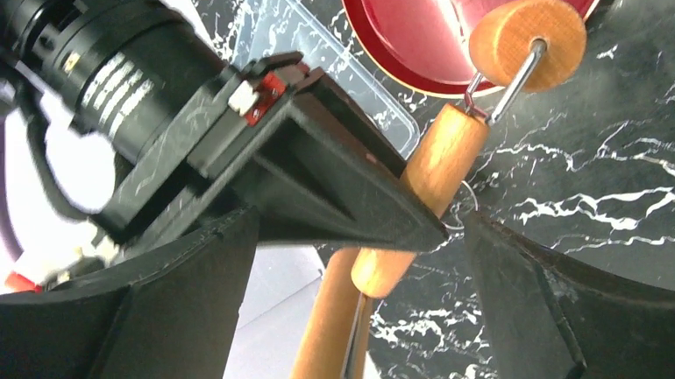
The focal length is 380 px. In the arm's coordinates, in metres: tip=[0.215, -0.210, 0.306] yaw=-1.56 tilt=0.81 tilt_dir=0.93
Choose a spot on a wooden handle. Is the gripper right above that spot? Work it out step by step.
Wooden handle: at (321, 356)
Spot straight below the gripper: (358, 217)
Offset right in the image ≈ 0.001 m
Offset up in the image ≈ -0.053 m
Image right, in the arm's axes = (cos(yaw), sin(yaw)) = (cos(-1.56), sin(-1.56)) = (0.011, -1.000)
Image up, in the arm's axes = (-sin(yaw), cos(yaw)) = (1.000, 0.011)
Move = offset right · image right + offset up · image up = 0.001 · (0.011, -1.000) + (-0.053) · (1.000, 0.011) = (-0.053, -0.002) m
New position = tip + move = (0.215, -0.210) + (-0.053, -0.002) = (0.162, -0.212) m
Distance to move = √((-0.053)² + (-0.002)²) = 0.053 m
Lined up (within 0.02 m)? 0.053 ≥ 0.02, so no
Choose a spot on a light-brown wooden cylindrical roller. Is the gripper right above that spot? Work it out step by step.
Light-brown wooden cylindrical roller: at (535, 17)
Spot straight below the gripper: (358, 217)
Offset right in the image ≈ 0.042 m
Offset up in the image ≈ 0.074 m
Image right, in the arm's axes = (cos(yaw), sin(yaw)) = (cos(-1.56), sin(-1.56)) = (0.011, -1.000)
Image up, in the arm's axes = (-sin(yaw), cos(yaw)) = (1.000, 0.011)
Move = offset right · image right + offset up · image up = 0.042 · (0.011, -1.000) + 0.074 · (1.000, 0.011) = (0.074, -0.041) m
New position = tip + move = (0.215, -0.210) + (0.074, -0.041) = (0.289, -0.251) m
Distance to move = √(0.074² + (-0.041)²) = 0.085 m
Lined up (within 0.02 m)? 0.085 ≥ 0.02, so no
